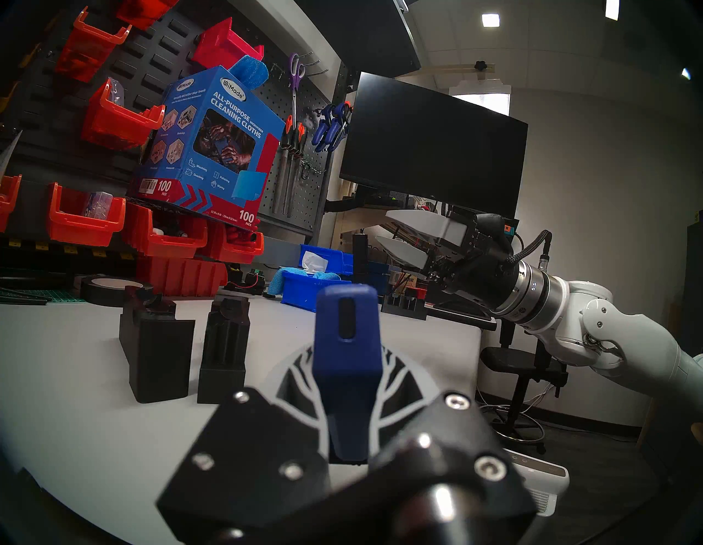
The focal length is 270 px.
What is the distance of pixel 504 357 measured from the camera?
4.920 ft

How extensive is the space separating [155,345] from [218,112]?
1.299 feet

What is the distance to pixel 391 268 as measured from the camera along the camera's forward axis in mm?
1194

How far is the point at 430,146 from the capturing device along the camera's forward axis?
0.816 meters

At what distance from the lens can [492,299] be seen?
30.3 centimetres

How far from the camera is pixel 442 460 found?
5.7 centimetres

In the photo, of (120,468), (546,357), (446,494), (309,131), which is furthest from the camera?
(546,357)

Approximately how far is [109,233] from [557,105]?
131.42 inches

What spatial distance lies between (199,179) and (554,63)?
3.004m

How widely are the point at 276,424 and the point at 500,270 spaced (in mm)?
295

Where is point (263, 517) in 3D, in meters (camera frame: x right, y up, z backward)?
(-0.017, -0.047, -0.043)

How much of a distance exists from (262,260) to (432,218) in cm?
62.1

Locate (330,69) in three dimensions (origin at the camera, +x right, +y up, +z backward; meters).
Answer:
(-0.091, 0.893, -1.071)

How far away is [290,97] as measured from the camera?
0.789m

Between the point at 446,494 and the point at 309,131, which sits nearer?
the point at 446,494

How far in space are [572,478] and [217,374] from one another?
2.078 meters

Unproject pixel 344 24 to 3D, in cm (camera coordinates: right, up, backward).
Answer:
(-2.1, 82.3, -75.8)

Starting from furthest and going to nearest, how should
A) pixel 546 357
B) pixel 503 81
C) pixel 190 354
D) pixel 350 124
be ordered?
pixel 503 81 → pixel 546 357 → pixel 350 124 → pixel 190 354

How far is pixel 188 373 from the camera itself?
0.577 feet

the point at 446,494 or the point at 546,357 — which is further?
the point at 546,357

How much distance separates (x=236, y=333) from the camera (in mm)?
189

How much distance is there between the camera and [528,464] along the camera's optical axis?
760mm

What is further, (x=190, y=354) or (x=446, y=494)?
(x=190, y=354)
